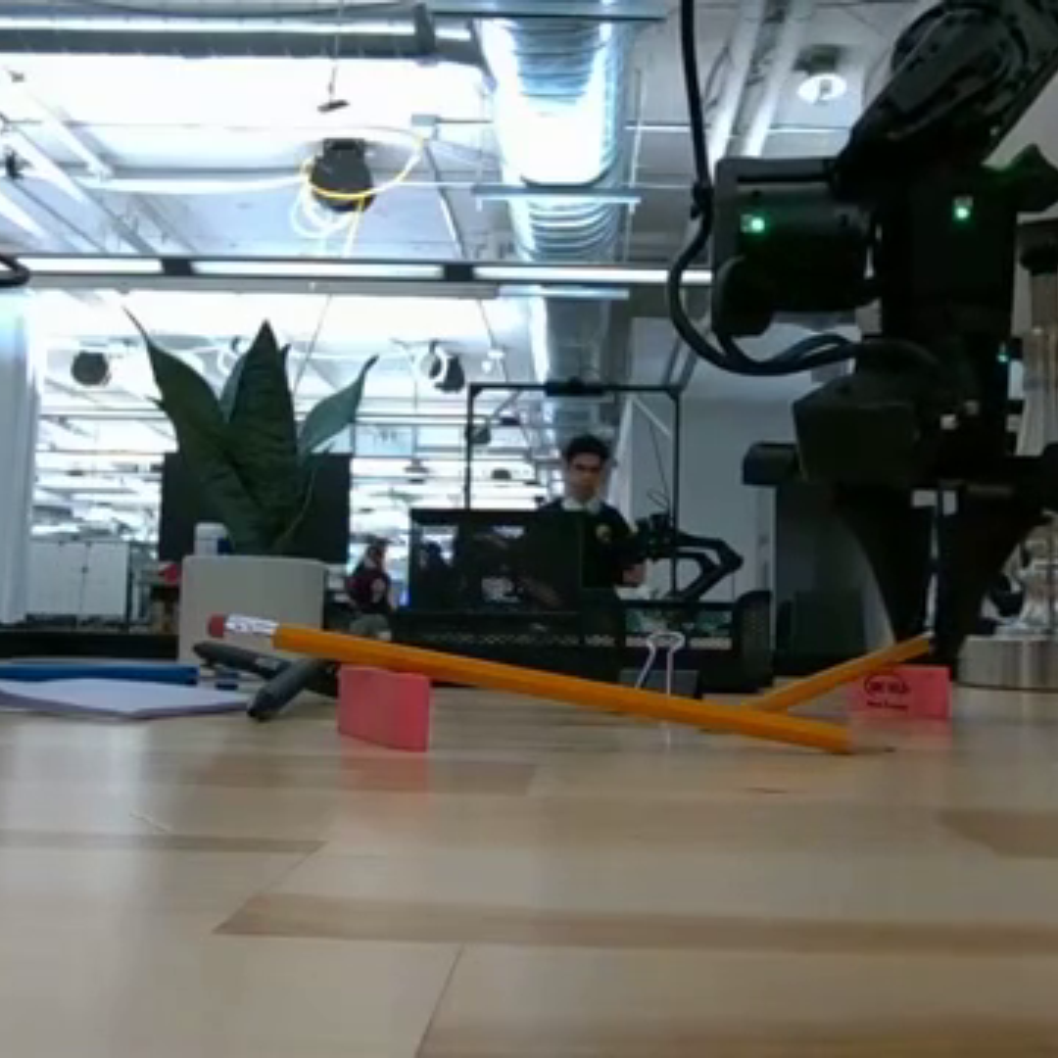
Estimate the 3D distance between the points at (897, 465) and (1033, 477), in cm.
6.5
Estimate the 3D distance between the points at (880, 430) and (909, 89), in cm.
14.3
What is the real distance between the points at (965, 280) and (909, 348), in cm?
3.4
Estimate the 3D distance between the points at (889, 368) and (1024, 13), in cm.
15.5
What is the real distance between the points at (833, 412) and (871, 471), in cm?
2.7
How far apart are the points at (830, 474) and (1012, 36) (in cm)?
19.8
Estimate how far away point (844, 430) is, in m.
0.368
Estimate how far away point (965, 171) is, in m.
0.396
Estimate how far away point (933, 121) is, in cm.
39.0
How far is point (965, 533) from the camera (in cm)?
39.5
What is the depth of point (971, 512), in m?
0.402
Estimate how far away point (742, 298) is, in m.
0.418
